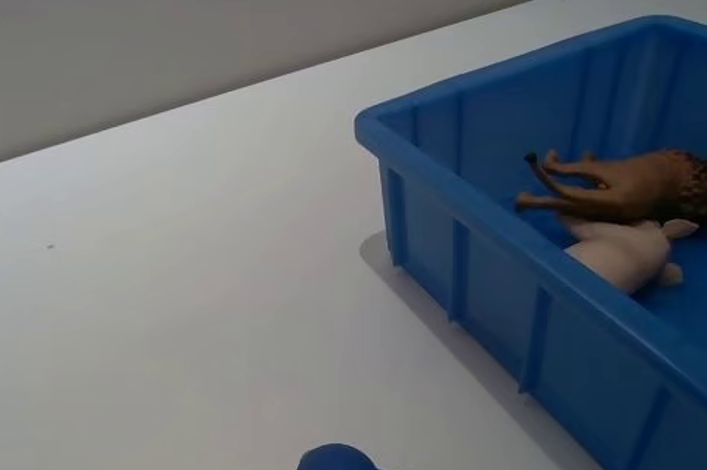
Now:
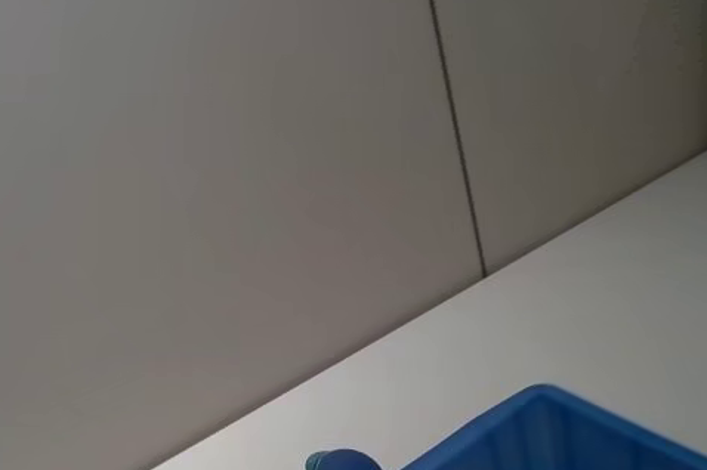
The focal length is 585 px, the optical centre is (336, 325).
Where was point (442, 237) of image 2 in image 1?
out of view
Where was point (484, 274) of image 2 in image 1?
out of view
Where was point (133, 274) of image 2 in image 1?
out of view
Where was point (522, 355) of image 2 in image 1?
hidden
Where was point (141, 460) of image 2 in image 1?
[143, 97]
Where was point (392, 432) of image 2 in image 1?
hidden
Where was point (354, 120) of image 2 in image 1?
out of view
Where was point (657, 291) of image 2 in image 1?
out of view
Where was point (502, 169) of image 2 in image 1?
out of view
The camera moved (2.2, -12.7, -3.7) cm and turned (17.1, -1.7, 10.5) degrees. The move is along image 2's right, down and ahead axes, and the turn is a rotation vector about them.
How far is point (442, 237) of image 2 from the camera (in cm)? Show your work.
In image 1: out of view, so can't triangulate
Depth ≈ 61.7 cm
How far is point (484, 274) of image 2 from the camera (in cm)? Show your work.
In image 1: out of view, so can't triangulate
Depth ≈ 66.2 cm
